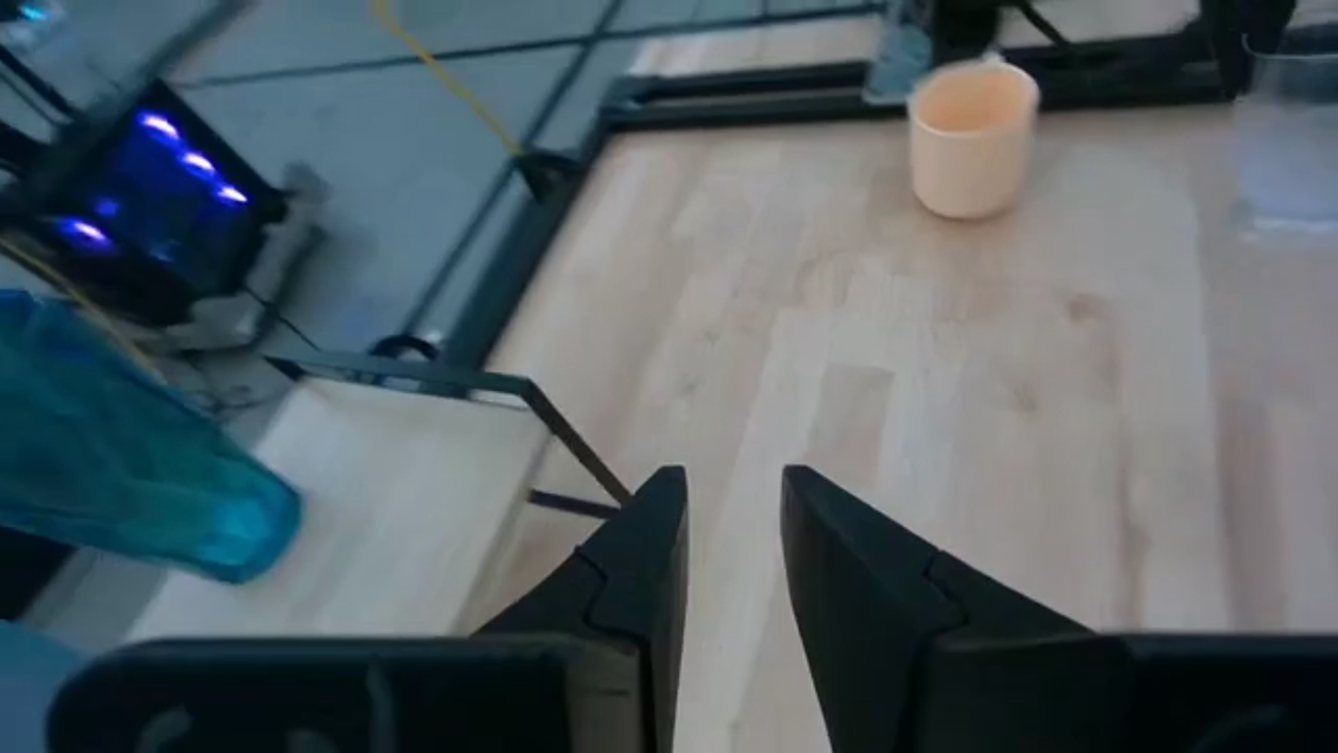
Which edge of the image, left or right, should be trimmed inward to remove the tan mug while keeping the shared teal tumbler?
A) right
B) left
A
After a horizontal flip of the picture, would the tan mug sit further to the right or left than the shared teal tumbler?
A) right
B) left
B
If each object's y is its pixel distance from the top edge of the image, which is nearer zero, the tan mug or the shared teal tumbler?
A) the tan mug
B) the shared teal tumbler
A
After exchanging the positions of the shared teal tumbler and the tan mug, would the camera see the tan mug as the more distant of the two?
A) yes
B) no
B
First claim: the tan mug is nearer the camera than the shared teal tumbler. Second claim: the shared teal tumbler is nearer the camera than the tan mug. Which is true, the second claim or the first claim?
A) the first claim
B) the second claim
B
